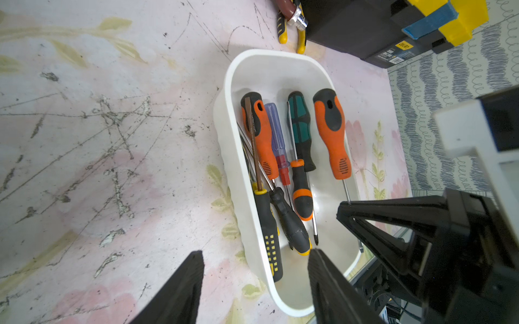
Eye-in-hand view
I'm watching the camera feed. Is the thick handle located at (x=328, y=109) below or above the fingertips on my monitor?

The thick handle located at (x=328, y=109) appears above the fingertips in the picture.

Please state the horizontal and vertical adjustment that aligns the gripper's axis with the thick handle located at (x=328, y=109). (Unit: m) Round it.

To line the gripper up with the thick handle located at (x=328, y=109) in its own frame, it should move 0.07 meters to the right and 0.05 meters up.

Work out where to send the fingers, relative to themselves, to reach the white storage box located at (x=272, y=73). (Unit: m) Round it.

Should be 0.02 meters to the right, 0.07 meters up and 0.19 meters forward.

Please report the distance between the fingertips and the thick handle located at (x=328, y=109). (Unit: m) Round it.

0.14 meters in a straight line.

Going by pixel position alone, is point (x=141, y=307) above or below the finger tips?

In the camera image, point (x=141, y=307) is below the finger tips.

